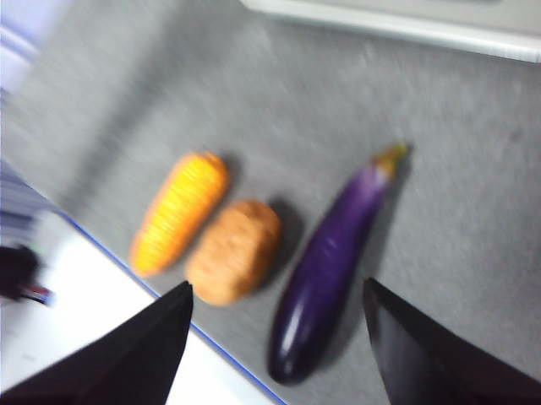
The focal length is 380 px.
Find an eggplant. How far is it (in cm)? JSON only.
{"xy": [330, 262], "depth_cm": 27.6}
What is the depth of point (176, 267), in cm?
38.6
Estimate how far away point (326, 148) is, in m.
0.338
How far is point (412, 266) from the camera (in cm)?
28.1
